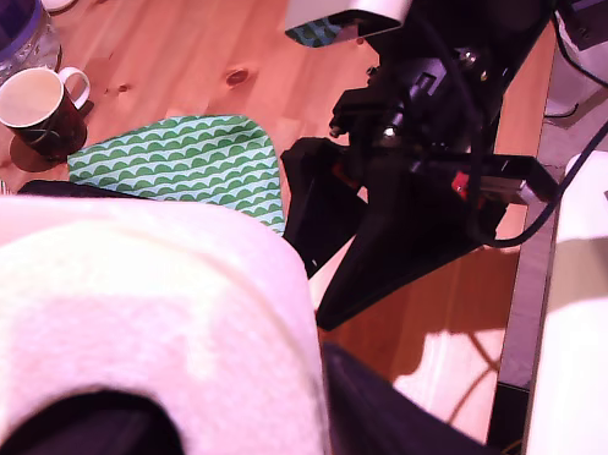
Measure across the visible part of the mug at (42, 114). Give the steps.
Physical span ~ 9.9 cm
Edges: (42, 67), (42, 155)
Span in the image = 155 - 67 = 88 px
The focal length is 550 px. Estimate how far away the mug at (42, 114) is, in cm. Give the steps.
Distance from the camera = focal length * physical span / span in the image = 550 * 9.9 / 88 = 61.9 cm
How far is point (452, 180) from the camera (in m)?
0.227
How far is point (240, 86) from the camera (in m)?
0.675
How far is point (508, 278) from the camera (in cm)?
52.2
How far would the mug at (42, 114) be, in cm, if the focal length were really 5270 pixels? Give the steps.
Distance from the camera = focal length * physical span / span in the image = 5270 * 9.9 / 88 = 592.9 cm
